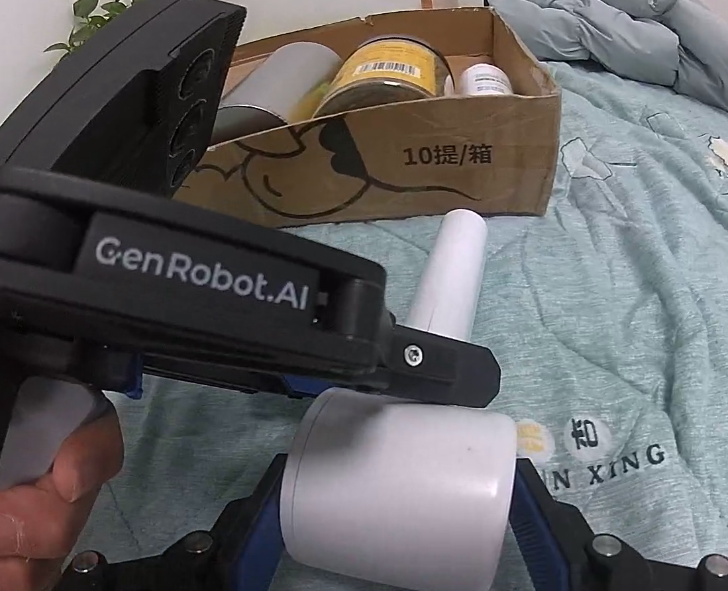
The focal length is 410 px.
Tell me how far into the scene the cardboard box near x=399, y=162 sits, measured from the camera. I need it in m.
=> 0.200 m.
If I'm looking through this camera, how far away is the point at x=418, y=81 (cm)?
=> 18.0 cm.
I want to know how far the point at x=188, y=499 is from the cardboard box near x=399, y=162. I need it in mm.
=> 181 mm.
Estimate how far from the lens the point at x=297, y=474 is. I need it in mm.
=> 93 mm.
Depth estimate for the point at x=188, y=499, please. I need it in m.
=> 0.135 m.
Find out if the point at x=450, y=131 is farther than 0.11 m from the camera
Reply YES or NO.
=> YES.
